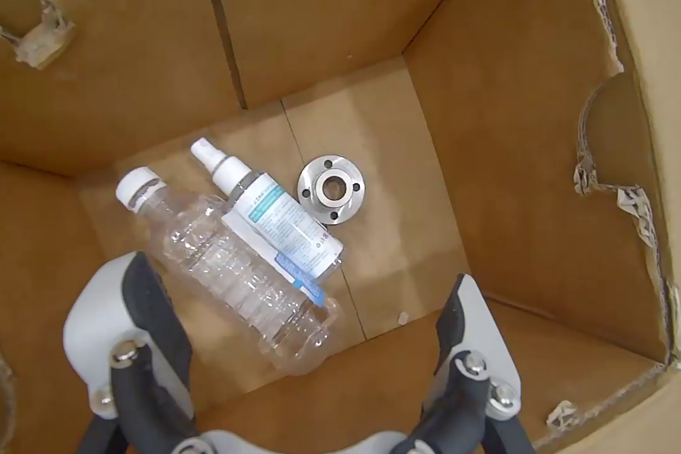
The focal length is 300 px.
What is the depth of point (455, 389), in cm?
7.6
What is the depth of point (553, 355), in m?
0.169
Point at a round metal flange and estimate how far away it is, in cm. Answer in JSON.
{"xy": [331, 188], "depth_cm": 24.9}
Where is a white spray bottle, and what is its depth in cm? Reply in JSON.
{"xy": [272, 218], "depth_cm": 21.5}
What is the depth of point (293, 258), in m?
0.222
